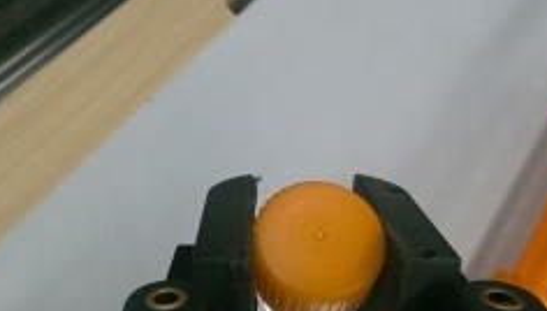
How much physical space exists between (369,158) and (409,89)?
0.07 metres

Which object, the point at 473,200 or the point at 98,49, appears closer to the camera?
the point at 473,200

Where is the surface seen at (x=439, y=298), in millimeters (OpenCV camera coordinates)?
(25, 21, 75)

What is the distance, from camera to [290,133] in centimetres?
35.0

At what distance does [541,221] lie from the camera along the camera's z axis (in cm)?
30.0

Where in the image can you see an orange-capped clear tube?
(318, 249)

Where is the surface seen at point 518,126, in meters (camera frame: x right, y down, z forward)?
(0.176, -0.020, 0.369)

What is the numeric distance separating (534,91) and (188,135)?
0.853 feet

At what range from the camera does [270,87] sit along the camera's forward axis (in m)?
0.37

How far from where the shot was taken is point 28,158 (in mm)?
347

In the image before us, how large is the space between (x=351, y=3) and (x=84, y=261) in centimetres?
28.8

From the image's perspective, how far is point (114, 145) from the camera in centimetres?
33.3

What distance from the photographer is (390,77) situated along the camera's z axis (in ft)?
1.26

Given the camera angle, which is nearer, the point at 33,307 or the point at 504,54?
the point at 33,307

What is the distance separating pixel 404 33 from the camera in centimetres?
40.9

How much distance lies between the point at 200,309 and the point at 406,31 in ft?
1.25

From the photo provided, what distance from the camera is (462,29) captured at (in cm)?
41.7

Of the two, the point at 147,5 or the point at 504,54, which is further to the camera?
the point at 147,5
